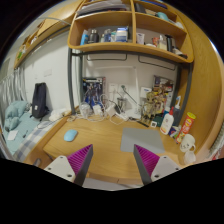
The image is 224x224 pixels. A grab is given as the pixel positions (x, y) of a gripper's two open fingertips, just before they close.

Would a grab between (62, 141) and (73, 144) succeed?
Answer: No

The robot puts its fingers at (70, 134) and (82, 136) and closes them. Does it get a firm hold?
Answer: No

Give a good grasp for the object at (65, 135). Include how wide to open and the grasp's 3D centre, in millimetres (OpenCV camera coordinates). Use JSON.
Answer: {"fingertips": [[63, 138], [74, 141]], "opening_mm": 82, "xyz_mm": [-262, 168, 458]}

